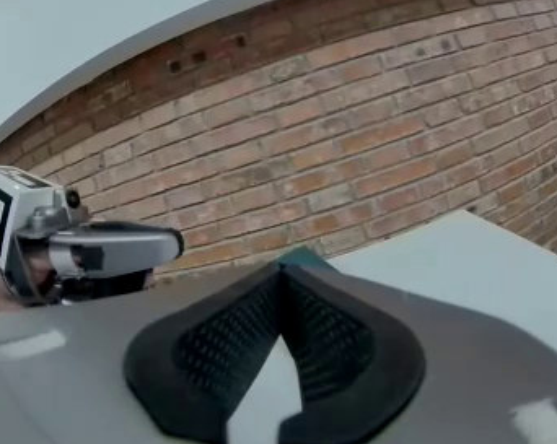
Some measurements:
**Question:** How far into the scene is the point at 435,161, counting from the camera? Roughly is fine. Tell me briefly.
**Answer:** Around 0.58 meters.

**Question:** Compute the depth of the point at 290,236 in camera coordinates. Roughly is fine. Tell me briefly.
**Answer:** It's roughly 0.68 meters from the lens.

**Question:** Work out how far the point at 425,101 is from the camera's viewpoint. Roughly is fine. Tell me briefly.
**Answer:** Depth: 0.52 meters.

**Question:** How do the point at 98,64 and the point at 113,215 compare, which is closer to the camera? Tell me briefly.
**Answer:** Should be the point at 98,64.

